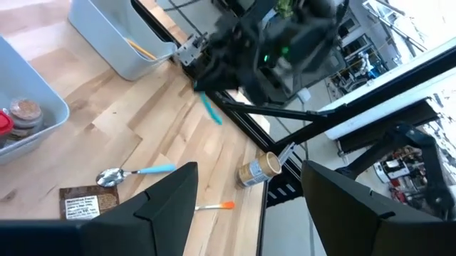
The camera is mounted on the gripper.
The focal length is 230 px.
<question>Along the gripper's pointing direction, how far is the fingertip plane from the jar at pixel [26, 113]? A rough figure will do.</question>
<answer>0.17m.</answer>
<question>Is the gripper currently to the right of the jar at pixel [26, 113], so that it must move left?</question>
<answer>Yep.</answer>
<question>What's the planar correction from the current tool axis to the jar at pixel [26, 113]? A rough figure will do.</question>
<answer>Left: 0.26m / down: 0.02m.</answer>
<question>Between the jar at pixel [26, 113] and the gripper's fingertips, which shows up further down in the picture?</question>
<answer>The gripper's fingertips.</answer>
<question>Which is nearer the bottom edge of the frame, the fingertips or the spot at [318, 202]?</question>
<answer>The spot at [318, 202].</answer>
